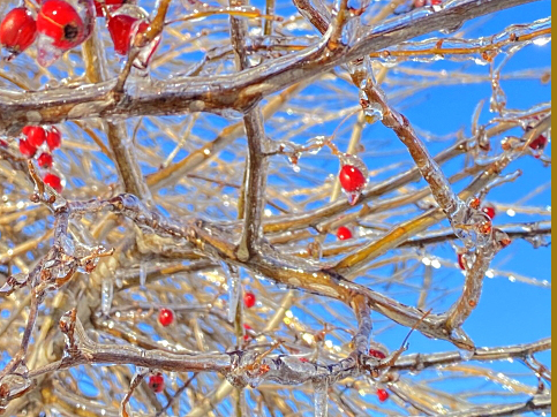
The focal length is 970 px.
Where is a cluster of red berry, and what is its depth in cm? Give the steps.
Location: (75, 12)
Edges: (4, 17), (144, 12)
Apparent size = sqrt((144 - 4)^2 + (17 - 12)^2) = 140 px
Real size ≈ 3.6 cm
Distance from the camera = focal length * real size / apparent size = 970 * 3.6 / 140 = 24.9 cm
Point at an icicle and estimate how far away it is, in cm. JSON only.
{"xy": [321, 416], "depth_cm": 30.0}
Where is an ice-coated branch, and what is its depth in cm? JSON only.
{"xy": [213, 88], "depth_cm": 23.7}
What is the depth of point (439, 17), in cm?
22.3
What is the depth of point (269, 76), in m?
0.232
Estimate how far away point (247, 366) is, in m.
0.283
